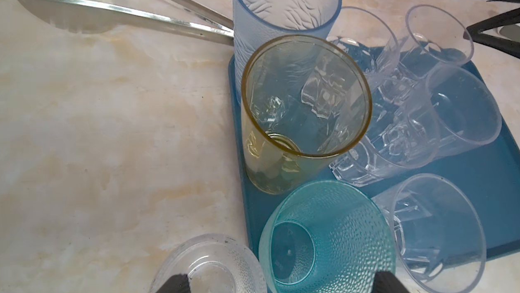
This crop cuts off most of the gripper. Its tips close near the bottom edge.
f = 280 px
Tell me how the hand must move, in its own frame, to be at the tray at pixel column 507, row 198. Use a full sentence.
The TCP reaches the tray at pixel column 507, row 198 after a tool-frame translation of 29.1 centimeters right, 14.0 centimeters down and 21.7 centimeters forward.
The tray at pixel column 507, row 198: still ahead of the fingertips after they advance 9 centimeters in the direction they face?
yes
